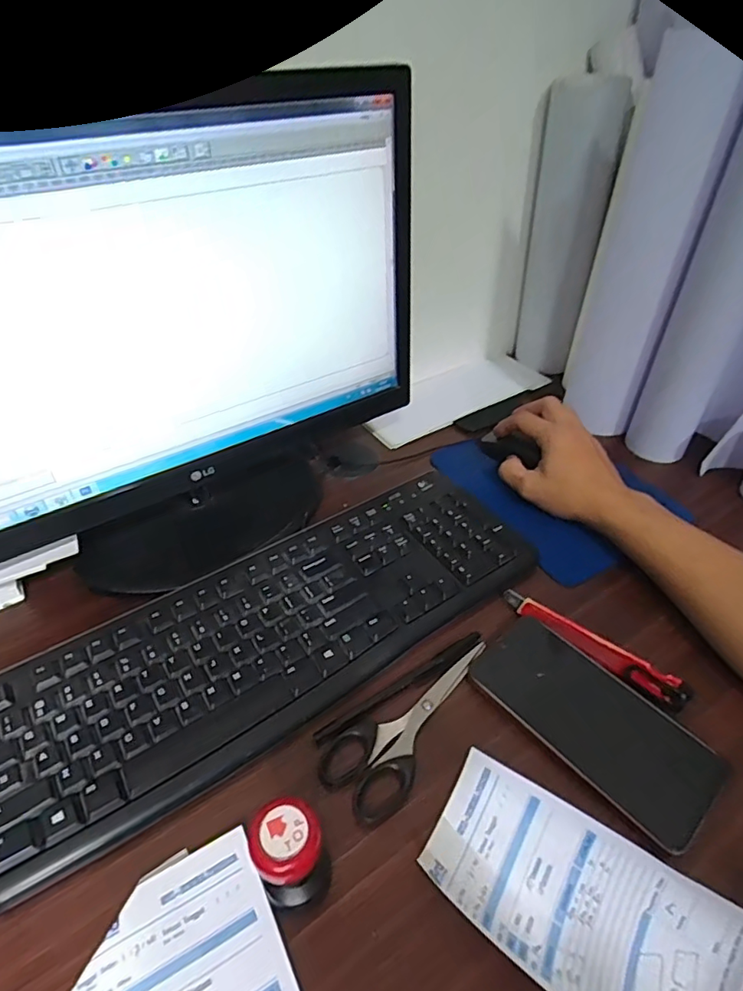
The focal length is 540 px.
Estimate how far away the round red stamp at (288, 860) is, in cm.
28.5
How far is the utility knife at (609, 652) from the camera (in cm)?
41.4
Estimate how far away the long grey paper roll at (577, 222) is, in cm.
64.2
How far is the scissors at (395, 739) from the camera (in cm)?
37.2
